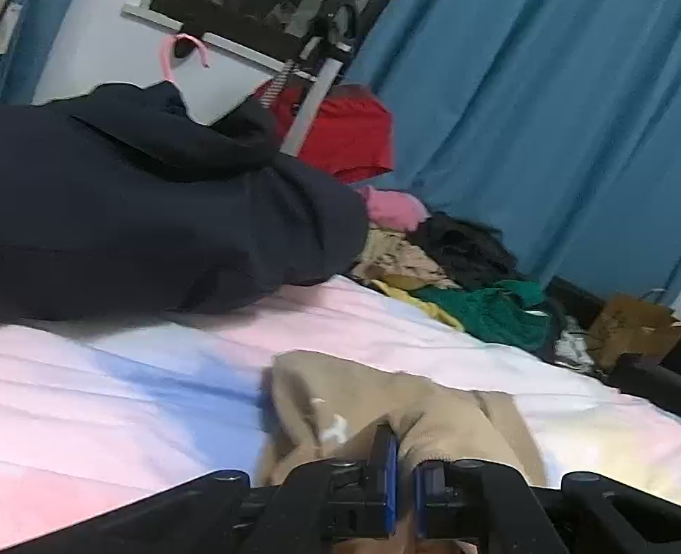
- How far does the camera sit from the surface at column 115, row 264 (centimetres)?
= 37.1
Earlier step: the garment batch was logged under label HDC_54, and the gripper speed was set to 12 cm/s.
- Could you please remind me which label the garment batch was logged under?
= The garment batch was logged under label HDC_54.
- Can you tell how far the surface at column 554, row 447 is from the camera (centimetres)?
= 52.9
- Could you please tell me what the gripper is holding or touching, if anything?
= The gripper is pinching a piece of tan fabric.
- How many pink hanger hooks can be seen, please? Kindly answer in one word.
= One
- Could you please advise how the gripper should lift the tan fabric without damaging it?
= Pinch a fold and lift gently.
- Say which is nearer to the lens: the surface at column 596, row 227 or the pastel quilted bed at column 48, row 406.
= pastel quilted bed at column 48, row 406
